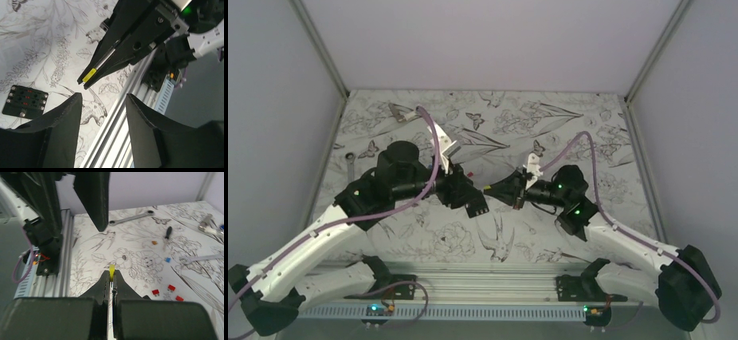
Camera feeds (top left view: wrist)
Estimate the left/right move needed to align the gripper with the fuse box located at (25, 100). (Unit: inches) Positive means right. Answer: -7.0
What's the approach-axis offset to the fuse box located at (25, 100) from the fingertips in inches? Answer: 4.5
